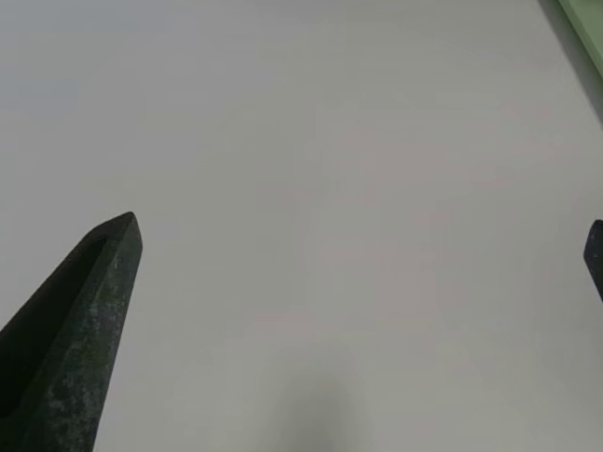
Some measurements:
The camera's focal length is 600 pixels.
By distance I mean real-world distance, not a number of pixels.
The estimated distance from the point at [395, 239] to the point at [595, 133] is 13.2 cm.
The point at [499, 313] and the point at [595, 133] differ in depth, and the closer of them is the point at [499, 313].
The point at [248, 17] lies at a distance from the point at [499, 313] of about 26.1 cm.
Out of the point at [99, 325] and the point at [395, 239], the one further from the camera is the point at [395, 239].
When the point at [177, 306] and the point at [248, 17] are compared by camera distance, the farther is the point at [248, 17].
